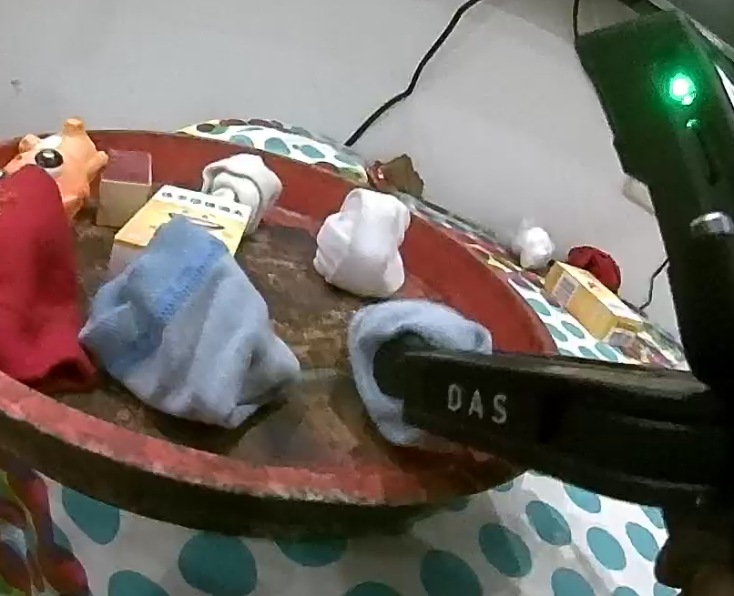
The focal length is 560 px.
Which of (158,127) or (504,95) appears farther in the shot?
(158,127)

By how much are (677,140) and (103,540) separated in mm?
188

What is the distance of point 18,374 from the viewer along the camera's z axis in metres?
0.156

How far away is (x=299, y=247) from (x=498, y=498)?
0.206 metres

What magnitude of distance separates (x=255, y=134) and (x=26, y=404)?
16.49 inches

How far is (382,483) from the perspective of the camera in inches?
5.41

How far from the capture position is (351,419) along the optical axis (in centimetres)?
22.0

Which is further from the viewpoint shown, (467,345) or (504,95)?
(504,95)

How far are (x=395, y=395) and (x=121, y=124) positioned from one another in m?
0.594

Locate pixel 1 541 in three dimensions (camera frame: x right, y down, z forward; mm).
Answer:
(-166, 104, 197)

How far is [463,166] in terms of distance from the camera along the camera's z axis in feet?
2.005

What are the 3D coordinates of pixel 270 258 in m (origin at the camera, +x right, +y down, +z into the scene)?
(-0.056, -0.024, 0.328)

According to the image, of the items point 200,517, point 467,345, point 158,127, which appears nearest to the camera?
point 200,517

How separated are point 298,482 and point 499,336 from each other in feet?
0.691

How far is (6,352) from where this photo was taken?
157 millimetres

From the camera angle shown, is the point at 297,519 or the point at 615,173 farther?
the point at 615,173

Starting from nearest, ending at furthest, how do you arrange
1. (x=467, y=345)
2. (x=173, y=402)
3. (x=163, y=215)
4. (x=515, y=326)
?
(x=173, y=402)
(x=467, y=345)
(x=163, y=215)
(x=515, y=326)

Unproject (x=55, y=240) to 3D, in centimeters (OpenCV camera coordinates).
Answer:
(-11.4, -2.7, 18.8)

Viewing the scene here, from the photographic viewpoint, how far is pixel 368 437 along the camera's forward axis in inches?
8.42

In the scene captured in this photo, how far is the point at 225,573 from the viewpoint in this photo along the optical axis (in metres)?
0.148

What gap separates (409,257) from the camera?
1.266 ft

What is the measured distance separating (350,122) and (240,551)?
0.533 metres

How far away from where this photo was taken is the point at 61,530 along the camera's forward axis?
15.8 cm
